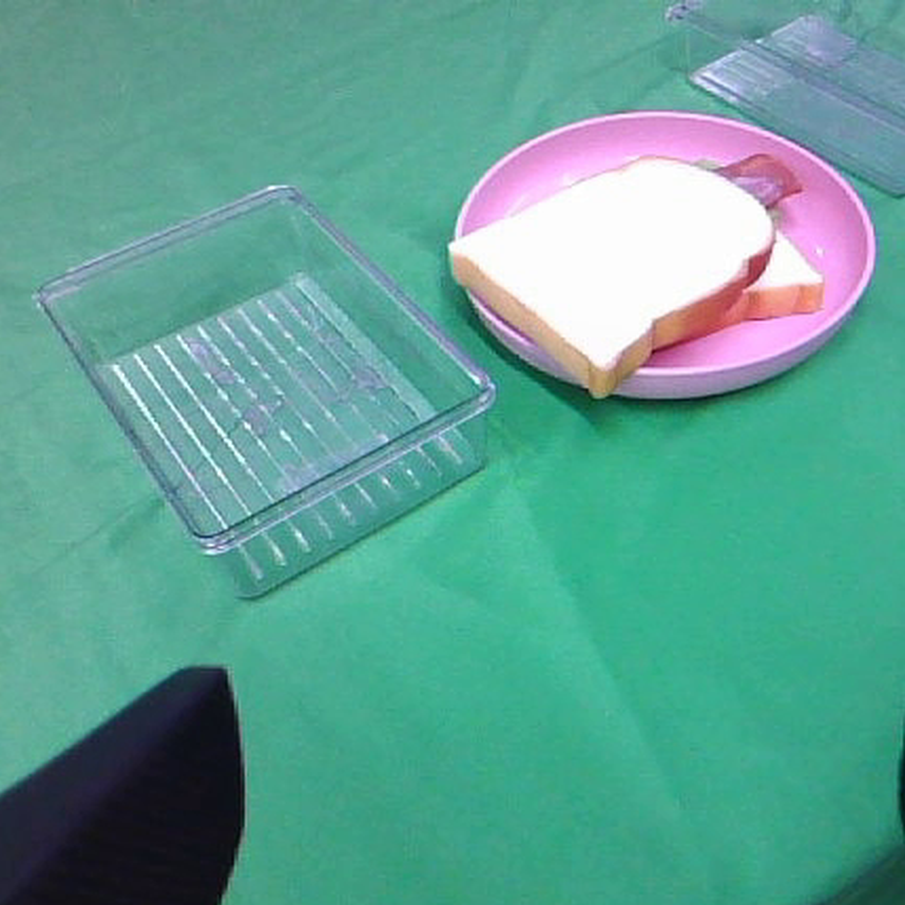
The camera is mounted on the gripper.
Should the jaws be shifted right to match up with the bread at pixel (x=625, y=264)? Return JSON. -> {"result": true}
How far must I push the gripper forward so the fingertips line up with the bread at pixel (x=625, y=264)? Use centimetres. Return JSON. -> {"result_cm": 41.0}
